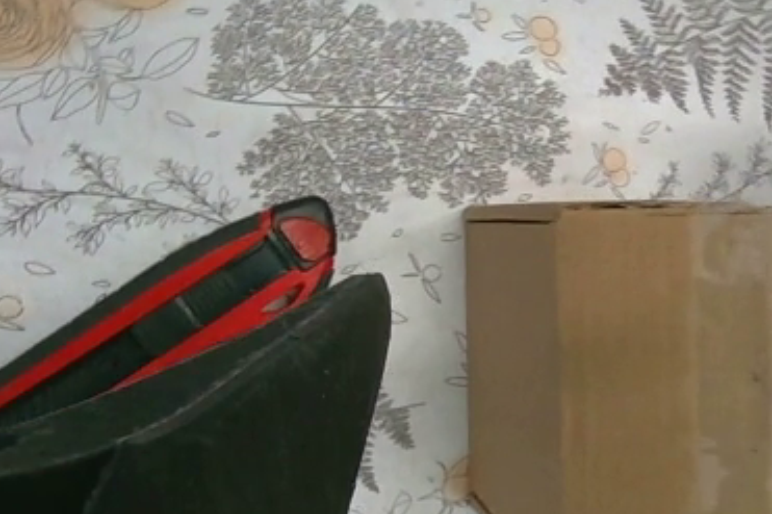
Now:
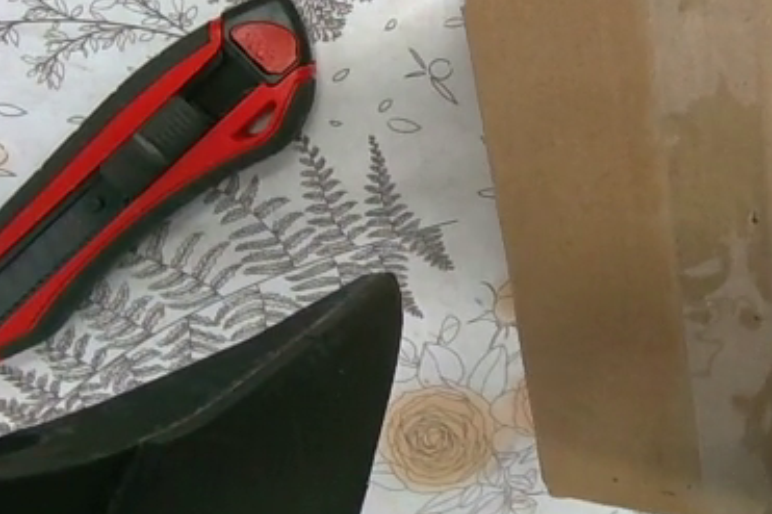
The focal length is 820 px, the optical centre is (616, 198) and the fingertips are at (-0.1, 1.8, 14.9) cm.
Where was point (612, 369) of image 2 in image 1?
[639, 494]
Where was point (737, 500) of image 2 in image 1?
out of view
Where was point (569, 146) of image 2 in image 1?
[624, 325]
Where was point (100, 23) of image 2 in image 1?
[149, 203]
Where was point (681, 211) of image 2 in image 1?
[704, 371]
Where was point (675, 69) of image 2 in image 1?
[708, 278]
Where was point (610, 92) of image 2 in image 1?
[661, 289]
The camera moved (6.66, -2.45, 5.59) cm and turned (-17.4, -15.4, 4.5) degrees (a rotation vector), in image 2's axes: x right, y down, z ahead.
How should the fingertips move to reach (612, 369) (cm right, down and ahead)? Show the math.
In image 1: (639, 494)
Lens distortion: small
Without the rotation = (639, 494) rotated by (17.4, 15.4, -4.5) degrees = (874, 228)
Parallax in x = 874 - 612 = 262 px
Pixels from centre = 874 - 616 = 258 px
Depth = (focal length × move right - pixels from centre × move ahead) / parallax = (820 × 6.66 - 258 × 5.59) / 262 = (5461.2 - 1442.22) / 262 = 4018.98 / 262 = 15.3 cm
Right of the camera = (x - centre x) × depth / focal length = (612 - 616) × 15.3 / 820 = -0.1 cm
Down from the camera = (y - centre y) × depth / focal length = (369 - 198) × 15.3 / 820 = 3.2 cm
From the fingertips = (right, down, depth) - fingertips = (-0.1, 3.2, 15.3) - (-0.1, 1.8, 14.9) = (0.0, 1.4, 0.4) cm
Would the fingertips close on that exact spot? maybe
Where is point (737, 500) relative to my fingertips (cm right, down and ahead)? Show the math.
In image 1: out of view, so can't triangulate
Depth ≈ 15.4 cm
Right of the camera = (x - centre x) × depth / focal length = (737 - 616) × 15.4 / 820 = 2.3 cm
Down from the camera = (y - centre y) × depth / focal length = (500 - 198) × 15.4 / 820 = 5.7 cm
From the fingertips = (right, down, depth) - fingertips = (2.3, 5.7, 15.4) - (-0.1, 1.8, 14.9) = (2.4, 3.9, 0.5) cm
Would the fingertips close on that exact spot? no
